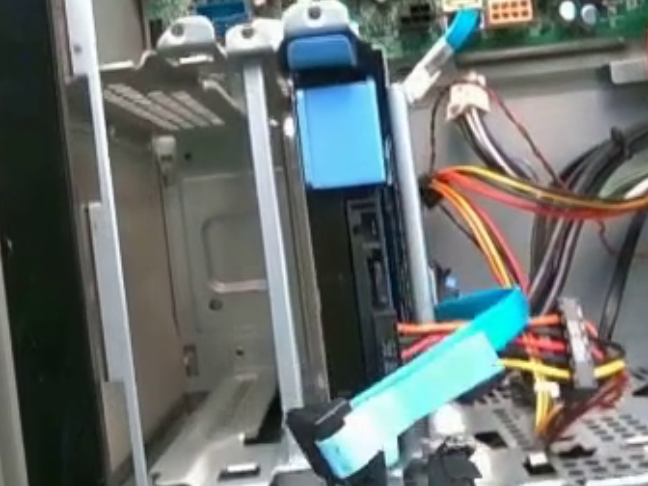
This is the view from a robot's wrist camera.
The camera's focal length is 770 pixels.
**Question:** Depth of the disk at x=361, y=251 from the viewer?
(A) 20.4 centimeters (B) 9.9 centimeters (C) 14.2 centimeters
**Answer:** (A) 20.4 centimeters

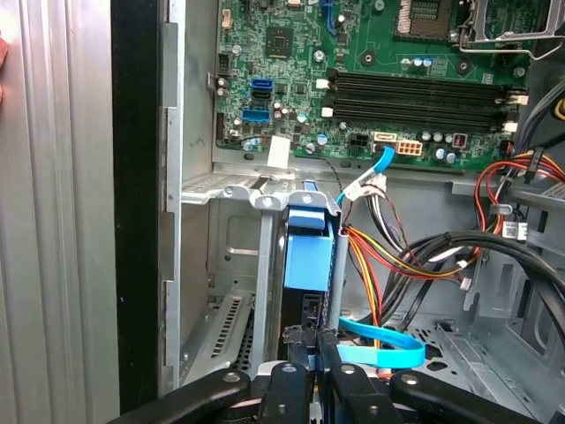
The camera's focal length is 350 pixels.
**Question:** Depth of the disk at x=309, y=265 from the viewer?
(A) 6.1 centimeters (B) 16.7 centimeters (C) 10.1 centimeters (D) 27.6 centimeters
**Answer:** (B) 16.7 centimeters

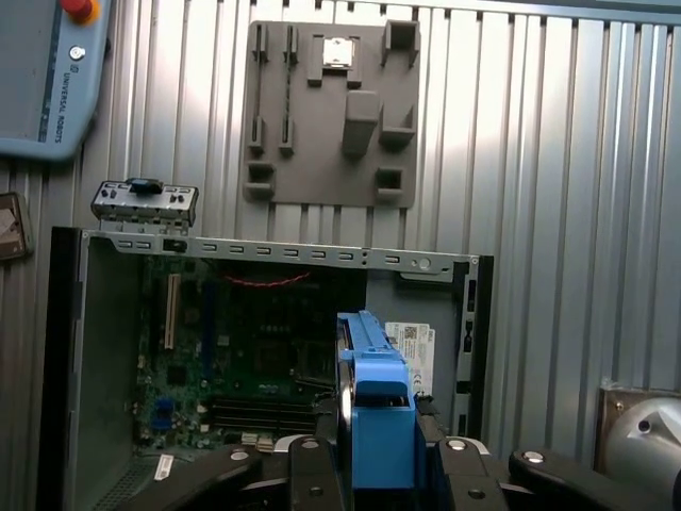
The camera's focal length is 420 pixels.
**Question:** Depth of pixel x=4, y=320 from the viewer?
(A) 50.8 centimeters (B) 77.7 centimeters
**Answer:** (A) 50.8 centimeters

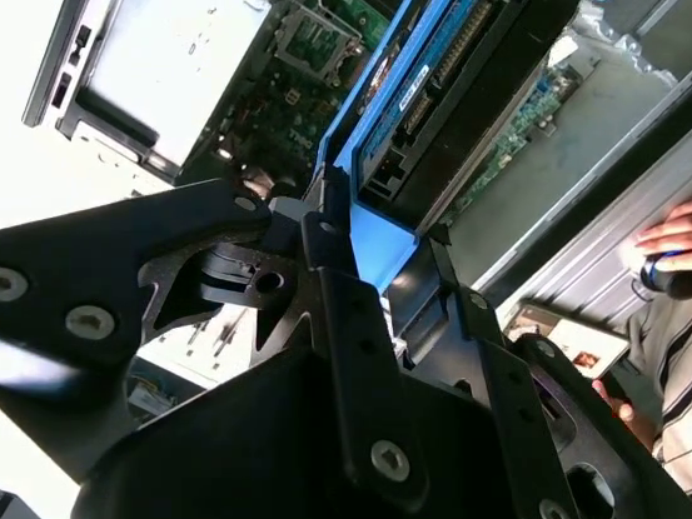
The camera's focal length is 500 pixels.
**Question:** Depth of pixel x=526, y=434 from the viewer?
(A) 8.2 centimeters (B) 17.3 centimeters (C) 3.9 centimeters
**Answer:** (A) 8.2 centimeters

